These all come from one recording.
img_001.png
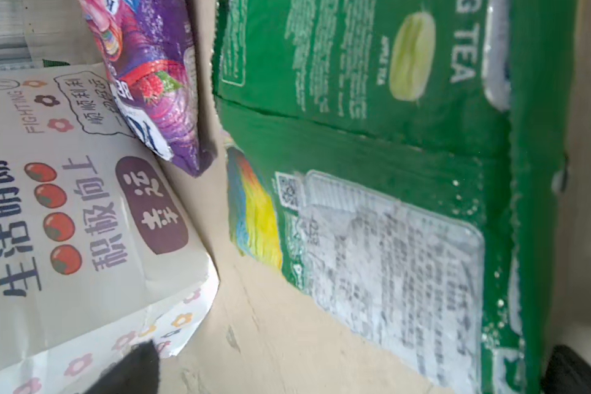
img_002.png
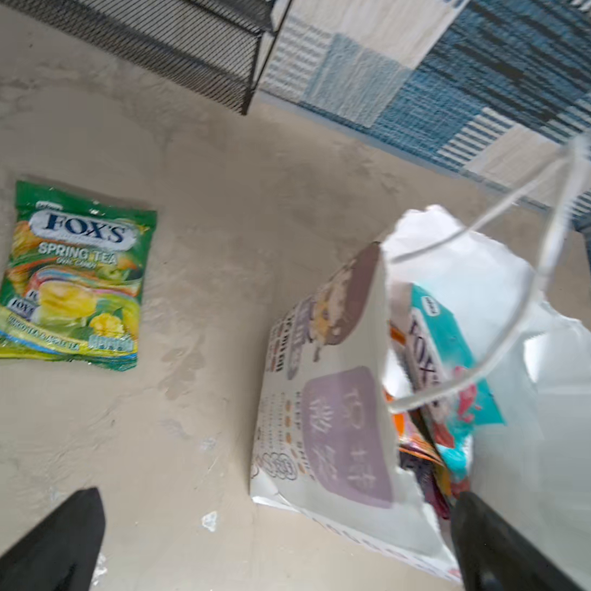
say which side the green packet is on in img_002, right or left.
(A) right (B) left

(B)

